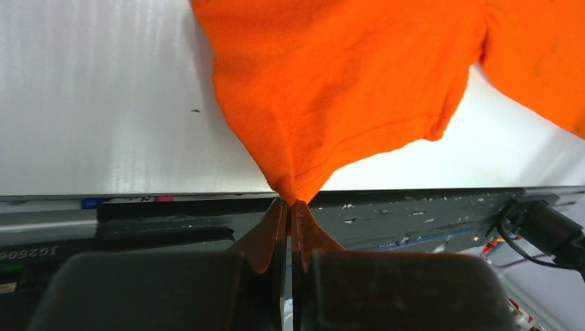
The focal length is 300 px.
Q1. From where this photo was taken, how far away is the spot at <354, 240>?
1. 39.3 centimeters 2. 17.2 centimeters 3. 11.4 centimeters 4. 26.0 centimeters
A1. 4

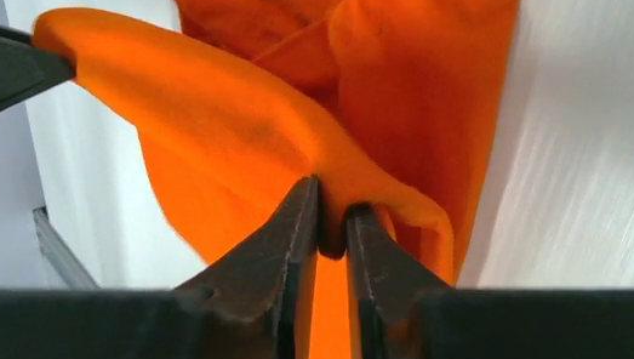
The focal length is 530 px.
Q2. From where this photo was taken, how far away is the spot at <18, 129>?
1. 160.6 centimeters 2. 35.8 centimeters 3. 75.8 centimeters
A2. 3

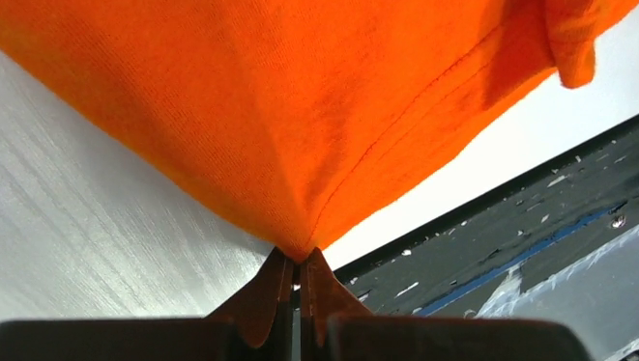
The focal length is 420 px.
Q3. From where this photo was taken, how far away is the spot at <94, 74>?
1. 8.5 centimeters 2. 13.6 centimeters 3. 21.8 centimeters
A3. 1

